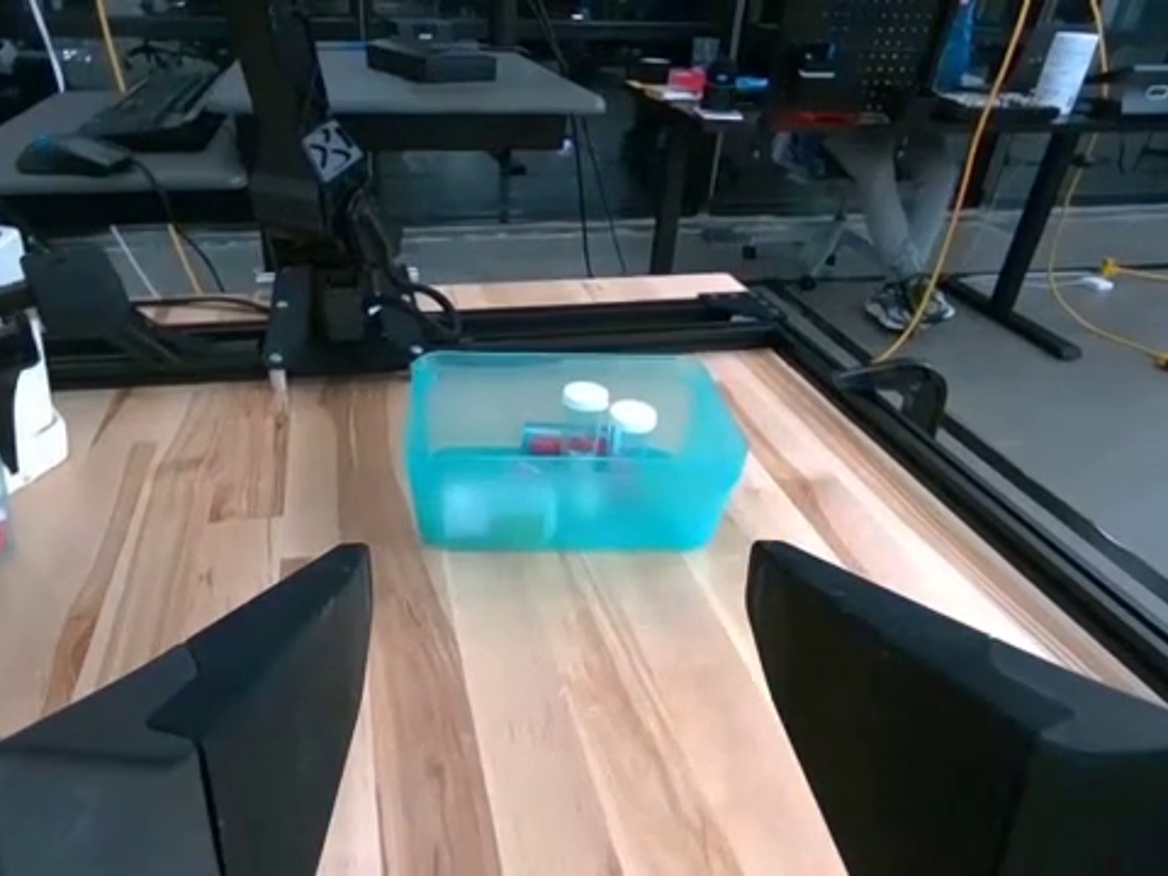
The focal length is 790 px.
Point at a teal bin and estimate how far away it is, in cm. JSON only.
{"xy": [575, 463], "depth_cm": 40.4}
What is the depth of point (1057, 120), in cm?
233.3
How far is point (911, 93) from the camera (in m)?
2.17
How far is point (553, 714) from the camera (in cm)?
34.1
